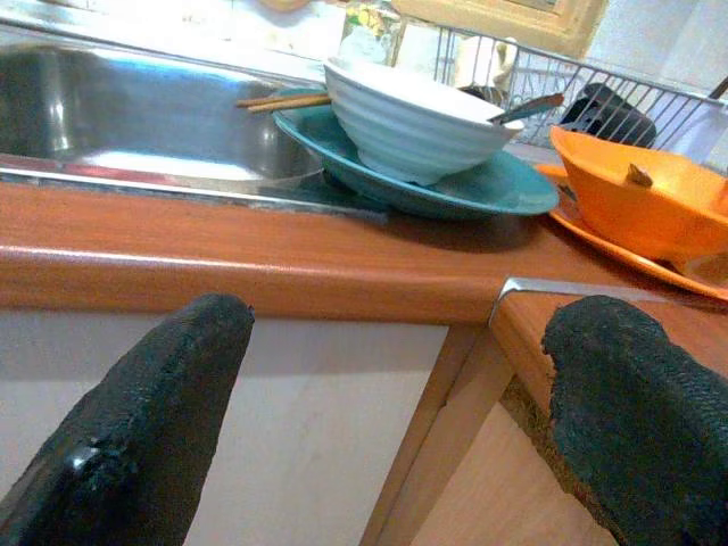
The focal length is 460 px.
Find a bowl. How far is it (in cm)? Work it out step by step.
Position in the image: (418, 130)
Edge pixels: (332, 99), (489, 156)
Apparent span = √((489 − 332)² + (156 − 99)²) = 167 px
Actual span ≈ 11.8 cm
Distance = focal length × actual span ÷ apparent span = 460 × 11.8 ÷ 167 = 32.5 cm
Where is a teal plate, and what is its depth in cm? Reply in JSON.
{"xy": [502, 187], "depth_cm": 37.4}
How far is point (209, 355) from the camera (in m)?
0.079
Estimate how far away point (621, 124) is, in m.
0.574
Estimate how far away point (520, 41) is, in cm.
76.2
